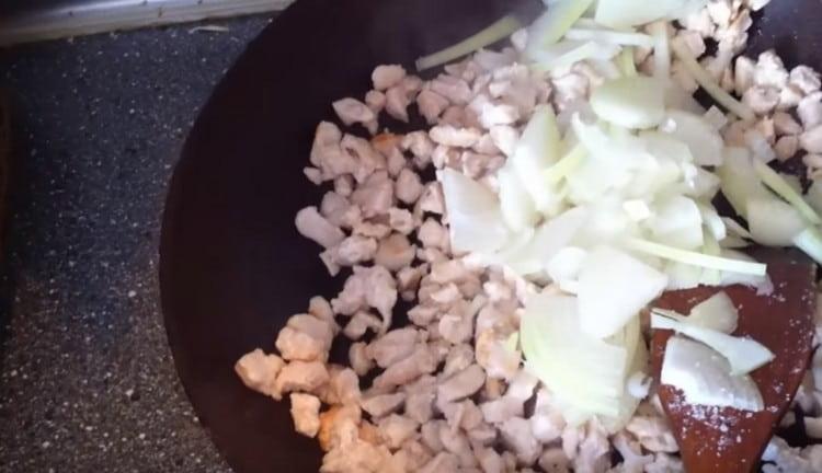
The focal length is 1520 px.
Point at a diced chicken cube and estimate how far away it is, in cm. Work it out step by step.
Pixel: (305, 338)
Opposite edges: (275, 344), (333, 334)
Apparent size = √((333 - 275)² + (344 - 334)²) = 59 px
Actual size ≈ 2.1 cm
Depth = focal length × actual size / apparent size = 1520 × 2.1 / 59 = 54.1 cm
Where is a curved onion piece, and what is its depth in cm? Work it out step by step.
Pixel: (472, 214)
Opposite edges: (447, 168), (492, 251)
Apparent size = √((492 - 447)² + (251 - 168)²) = 94 px
Actual size ≈ 3.5 cm
Depth = focal length × actual size / apparent size = 1520 × 3.5 / 94 = 56.6 cm
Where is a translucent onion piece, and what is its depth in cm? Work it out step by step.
Pixel: (696, 257)
Opposite edges: (624, 243), (766, 272)
Apparent size = √((766 - 624)² + (272 - 243)²) = 145 px
Actual size ≈ 5.3 cm
Depth = focal length × actual size / apparent size = 1520 × 5.3 / 145 = 55.6 cm
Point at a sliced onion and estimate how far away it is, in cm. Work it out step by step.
Pixel: (720, 343)
Opposite edges: (651, 316), (767, 362)
Apparent size = √((767 - 651)² + (362 - 316)²) = 125 px
Actual size ≈ 4.4 cm
Depth = focal length × actual size / apparent size = 1520 × 4.4 / 125 = 53.5 cm
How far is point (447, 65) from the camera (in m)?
0.619
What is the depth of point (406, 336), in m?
0.560
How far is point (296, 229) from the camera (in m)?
0.582
